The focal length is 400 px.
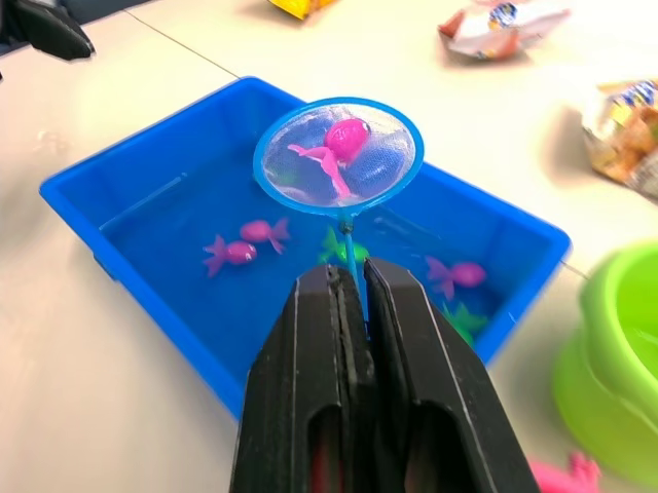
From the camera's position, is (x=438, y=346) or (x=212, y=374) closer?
(x=438, y=346)

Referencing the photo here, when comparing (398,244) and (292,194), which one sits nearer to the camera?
(292,194)

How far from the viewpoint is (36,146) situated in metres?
0.417

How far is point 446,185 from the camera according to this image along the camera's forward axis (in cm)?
25.3

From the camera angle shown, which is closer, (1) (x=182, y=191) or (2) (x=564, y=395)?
(2) (x=564, y=395)

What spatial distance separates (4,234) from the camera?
335mm

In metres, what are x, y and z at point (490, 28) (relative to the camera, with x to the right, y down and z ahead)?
(0.185, -0.247, 0.456)

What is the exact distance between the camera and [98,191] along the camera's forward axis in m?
0.306

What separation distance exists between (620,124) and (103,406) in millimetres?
435

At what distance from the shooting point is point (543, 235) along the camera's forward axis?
0.226 m

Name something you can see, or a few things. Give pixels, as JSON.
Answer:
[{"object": "small blue-rimmed mesh net", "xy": [338, 154]}]

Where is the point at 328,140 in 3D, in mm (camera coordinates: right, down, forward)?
(0, -46, 179)

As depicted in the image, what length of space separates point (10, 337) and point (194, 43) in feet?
1.485

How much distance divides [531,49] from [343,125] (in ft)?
1.467

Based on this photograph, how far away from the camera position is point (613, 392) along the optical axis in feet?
0.538

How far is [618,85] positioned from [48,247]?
1.660ft

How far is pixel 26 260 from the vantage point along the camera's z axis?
31.6 cm

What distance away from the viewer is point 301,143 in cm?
18.4
